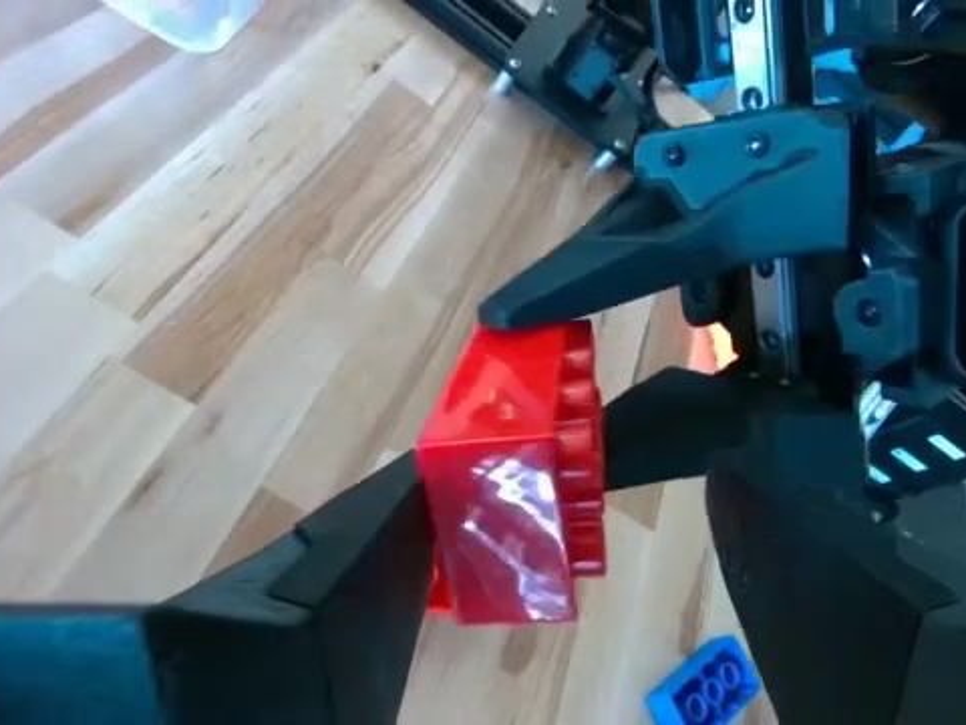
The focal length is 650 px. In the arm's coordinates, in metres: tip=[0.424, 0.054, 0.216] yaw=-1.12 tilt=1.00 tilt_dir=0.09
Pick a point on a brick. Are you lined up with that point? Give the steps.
Brick: at (516, 474)
Going straight down, the gripper lands at: (586, 481)
Offset right in the picture ~ -0.016 m
Offset up in the picture ~ -0.004 m
Picture right, in the arm's axes = (cos(yaw), sin(yaw)) = (cos(-1.12), sin(-1.12)) = (0.436, -0.900)
Picture up, in the arm's axes = (-sin(yaw), cos(yaw)) = (0.900, 0.436)
Move = offset right * picture right + offset up * picture up = -0.016 * (0.436, -0.900) + (-0.004) * (0.900, 0.436) = (-0.011, 0.013) m
Target = tip + move = (0.424, 0.054) + (-0.011, 0.013) = (0.413, 0.067) m
Distance to move = sqrt((-0.011)**2 + 0.013**2) = 0.017 m
Lined up (within 0.02 m)? 0.017 < 0.02, so yes
